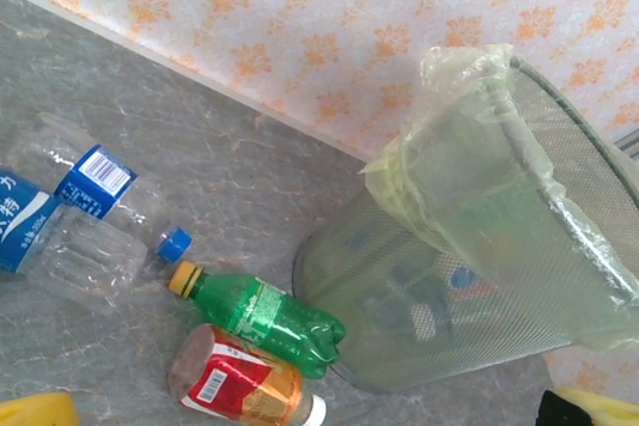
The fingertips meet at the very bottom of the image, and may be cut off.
Q1. How far is the blue-capped bottle at x=58, y=156 beyond where the jaws currently end, along the gripper axis, in millimeters?
A1. That'd be 282 millimeters.

Q2. Should the hand be moved left or right to match up with the blue cap at x=177, y=242?
A2. It's left for the blue cap at x=177, y=242.

Q3. Looking at the gripper, is the blue-capped bottle at x=58, y=156 off to its left or its right?
A3. Left, that's it.

Q4. Determine the axial distance between the fingertips and the blue cap at x=177, y=242. Answer in millimeters.
A4. 298 millimeters forward.

